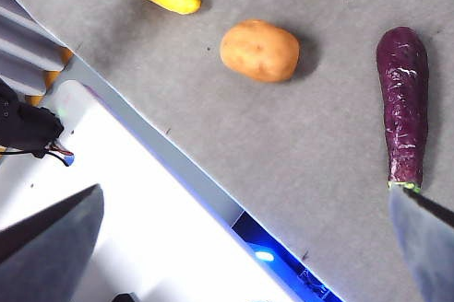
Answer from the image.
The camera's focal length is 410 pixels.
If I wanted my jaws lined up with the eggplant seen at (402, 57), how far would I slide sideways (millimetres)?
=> 135 millimetres right.
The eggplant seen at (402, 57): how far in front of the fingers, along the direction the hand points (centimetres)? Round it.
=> Approx. 25 centimetres.
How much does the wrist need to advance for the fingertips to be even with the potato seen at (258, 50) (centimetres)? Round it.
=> Approx. 30 centimetres.
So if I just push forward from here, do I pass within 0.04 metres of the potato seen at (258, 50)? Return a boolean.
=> True
